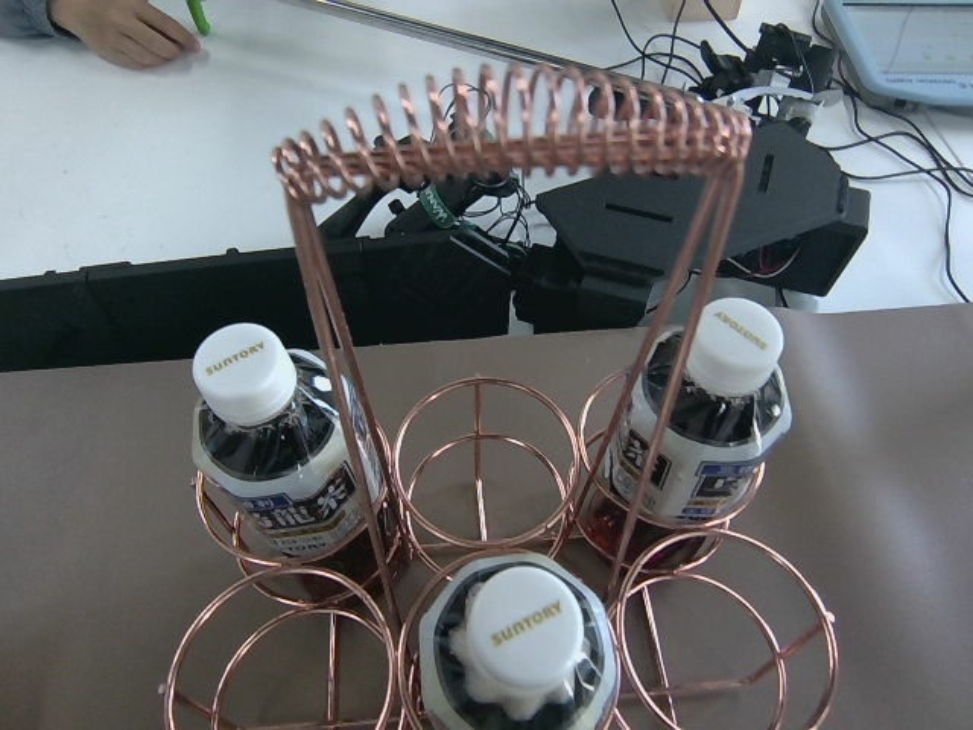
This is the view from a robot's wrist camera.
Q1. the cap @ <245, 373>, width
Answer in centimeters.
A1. 3 centimeters

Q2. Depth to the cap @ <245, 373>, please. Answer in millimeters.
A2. 227 millimeters

